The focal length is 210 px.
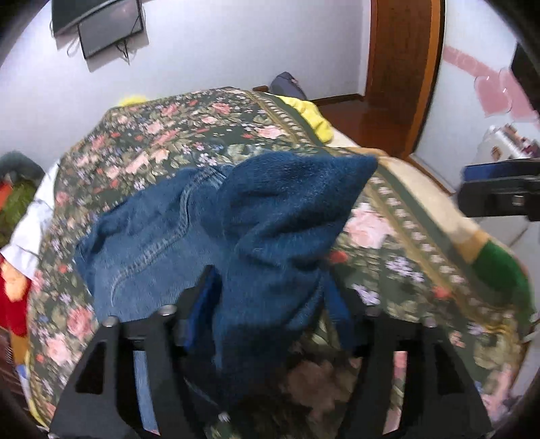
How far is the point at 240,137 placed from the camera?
1.146 feet

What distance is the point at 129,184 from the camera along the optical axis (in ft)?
0.952

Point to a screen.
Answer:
(108, 30)

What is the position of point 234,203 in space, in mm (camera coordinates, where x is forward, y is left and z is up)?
(118, 21, 8)

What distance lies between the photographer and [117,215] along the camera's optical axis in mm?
179

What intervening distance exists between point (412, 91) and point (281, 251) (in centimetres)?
200.0

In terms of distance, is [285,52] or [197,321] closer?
[197,321]

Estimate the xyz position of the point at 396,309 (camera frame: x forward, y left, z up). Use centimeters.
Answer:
(15.4, -11.8, -8.5)

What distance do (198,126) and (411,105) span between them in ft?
6.076

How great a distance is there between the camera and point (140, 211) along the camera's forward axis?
17.5cm

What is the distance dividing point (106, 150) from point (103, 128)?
12.7 centimetres

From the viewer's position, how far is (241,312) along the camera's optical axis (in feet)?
0.315

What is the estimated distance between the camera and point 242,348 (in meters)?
0.094

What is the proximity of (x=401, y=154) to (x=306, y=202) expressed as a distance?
1.403 meters

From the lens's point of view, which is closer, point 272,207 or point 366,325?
point 366,325

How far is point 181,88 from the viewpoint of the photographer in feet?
3.656

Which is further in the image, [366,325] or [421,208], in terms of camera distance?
[421,208]

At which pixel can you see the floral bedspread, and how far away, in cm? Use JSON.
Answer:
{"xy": [162, 134], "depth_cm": 36.1}

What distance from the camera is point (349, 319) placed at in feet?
0.227
